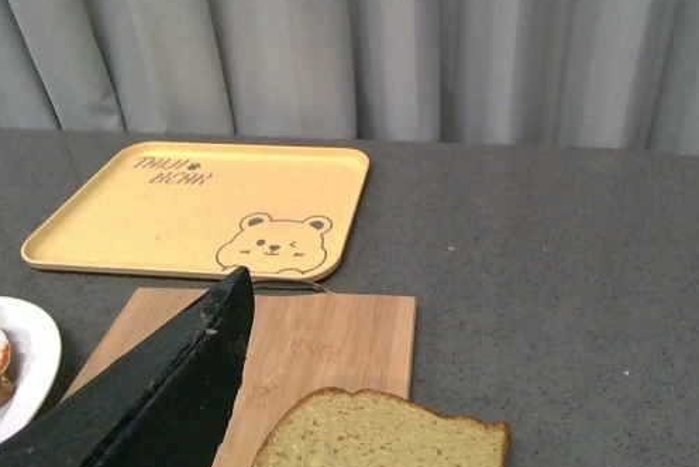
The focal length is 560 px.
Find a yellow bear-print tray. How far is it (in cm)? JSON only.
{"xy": [174, 209], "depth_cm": 59.8}
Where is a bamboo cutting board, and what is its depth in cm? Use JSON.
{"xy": [343, 340], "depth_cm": 42.7}
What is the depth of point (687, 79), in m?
0.70
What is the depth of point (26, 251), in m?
0.52
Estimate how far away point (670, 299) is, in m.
0.48
